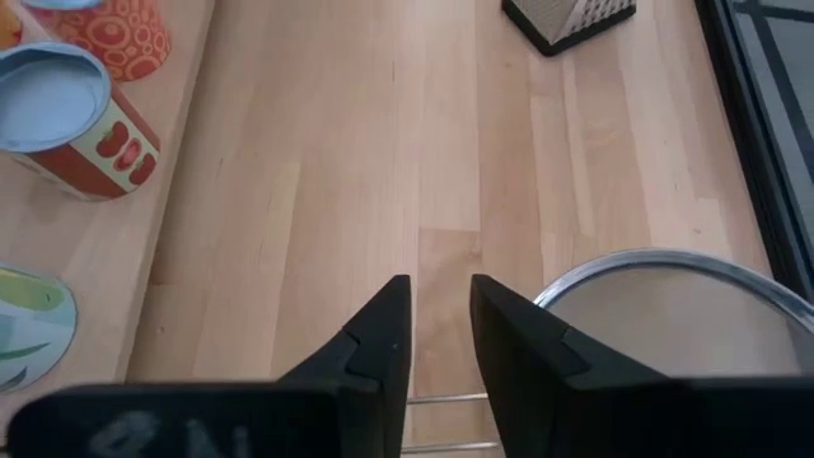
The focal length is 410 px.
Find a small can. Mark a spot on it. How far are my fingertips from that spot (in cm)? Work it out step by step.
Where the fingertips would meet: pixel (445, 299), depth ≈ 10.9 cm
Small can: pixel (78, 135), depth ≈ 19.4 cm
Ahead = object depth - fingertip depth = 19.4 - 10.9 = 8.5 cm
Right of the fingertips ≈ -16.7 cm
Down from the fingertips ≈ -6.3 cm
Distance = √(ahead² + right² + down²) = √(8.5² + (-16.7)² + (-6.3)²) = 19.8 cm
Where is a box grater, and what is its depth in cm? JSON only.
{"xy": [557, 23], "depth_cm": 35.7}
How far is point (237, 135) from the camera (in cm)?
31.5
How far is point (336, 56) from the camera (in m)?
0.352
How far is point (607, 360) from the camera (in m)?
0.062
